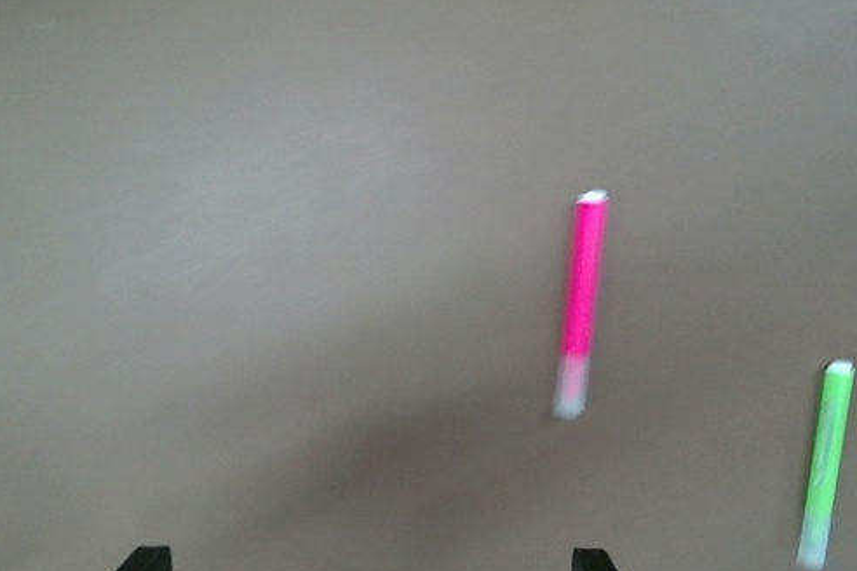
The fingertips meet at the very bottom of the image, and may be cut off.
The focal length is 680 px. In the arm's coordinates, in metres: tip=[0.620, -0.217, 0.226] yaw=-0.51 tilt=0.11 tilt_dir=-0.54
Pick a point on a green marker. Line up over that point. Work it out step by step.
Green marker: pixel (838, 375)
Spot straight below the gripper: (354, 381)
Offset right in the image ≈ 0.306 m
Offset up in the image ≈ -0.010 m
Image right, in the arm's axes = (cos(yaw), sin(yaw)) = (cos(-0.51), sin(-0.51)) = (0.873, -0.488)
Image up, in the arm's axes = (-sin(yaw), cos(yaw)) = (0.488, 0.873)
Move = offset right × image right + offset up × image up = 0.306 × (0.873, -0.488) + (-0.010) × (0.488, 0.873) = (0.262, -0.158) m
New position = tip + move = (0.620, -0.217) + (0.262, -0.158) = (0.882, -0.375) m
Distance to move = √(0.262² + (-0.158)²) = 0.306 m
Already lined up (within 0.02 m)? 0.306 ≥ 0.02, so no
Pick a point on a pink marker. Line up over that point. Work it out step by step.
Pink marker: pixel (591, 209)
Spot straight below the gripper: (354, 381)
Offset right in the image ≈ 0.142 m
Offset up in the image ≈ 0.097 m
Image right, in the arm's axes = (cos(yaw), sin(yaw)) = (cos(-0.51), sin(-0.51)) = (0.873, -0.488)
Image up, in the arm's axes = (-sin(yaw), cos(yaw)) = (0.488, 0.873)
Move = offset right × image right + offset up × image up = 0.142 × (0.873, -0.488) + 0.097 × (0.488, 0.873) = (0.171, 0.015) m
New position = tip + move = (0.620, -0.217) + (0.171, 0.015) = (0.791, -0.202) m
Distance to move = √(0.171² + 0.015²) = 0.172 m
Already lined up (within 0.02 m)? 0.172 ≥ 0.02, so no
